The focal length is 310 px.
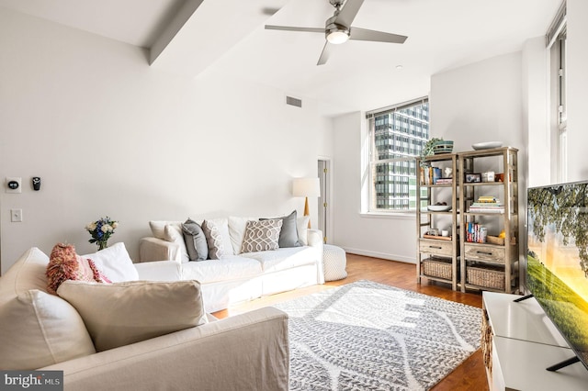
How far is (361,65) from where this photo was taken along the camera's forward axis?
4.05 m

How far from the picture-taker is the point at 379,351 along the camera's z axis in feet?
7.32

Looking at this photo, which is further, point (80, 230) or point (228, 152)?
point (228, 152)

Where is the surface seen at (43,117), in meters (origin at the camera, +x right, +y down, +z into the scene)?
(-2.48, -0.77, 3.06)

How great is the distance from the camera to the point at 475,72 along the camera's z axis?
398cm

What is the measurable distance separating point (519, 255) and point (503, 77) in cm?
214

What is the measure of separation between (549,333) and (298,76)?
399cm

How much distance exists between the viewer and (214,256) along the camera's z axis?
340 cm

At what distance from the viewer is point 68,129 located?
3186mm

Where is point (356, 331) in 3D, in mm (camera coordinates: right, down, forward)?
(517, 1137, 2568)

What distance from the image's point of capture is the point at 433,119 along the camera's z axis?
14.4 feet

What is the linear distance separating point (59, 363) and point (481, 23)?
13.1ft

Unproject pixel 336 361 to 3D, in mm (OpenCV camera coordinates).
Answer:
(293, 1138, 2115)

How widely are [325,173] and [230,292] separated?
3.76 metres

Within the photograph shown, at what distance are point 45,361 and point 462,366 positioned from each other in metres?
2.27

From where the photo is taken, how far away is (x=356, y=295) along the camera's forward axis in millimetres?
3504

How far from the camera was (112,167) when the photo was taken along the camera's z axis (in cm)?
345

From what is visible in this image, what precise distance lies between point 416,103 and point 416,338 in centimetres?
416

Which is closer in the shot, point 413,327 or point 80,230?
point 413,327

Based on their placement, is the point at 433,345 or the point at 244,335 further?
the point at 433,345

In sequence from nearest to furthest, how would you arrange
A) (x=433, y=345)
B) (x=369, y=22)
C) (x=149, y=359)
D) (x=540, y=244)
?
(x=149, y=359) < (x=540, y=244) < (x=433, y=345) < (x=369, y=22)

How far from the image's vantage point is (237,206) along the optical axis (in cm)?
454

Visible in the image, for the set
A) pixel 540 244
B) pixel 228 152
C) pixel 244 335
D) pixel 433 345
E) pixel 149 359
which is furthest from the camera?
pixel 228 152
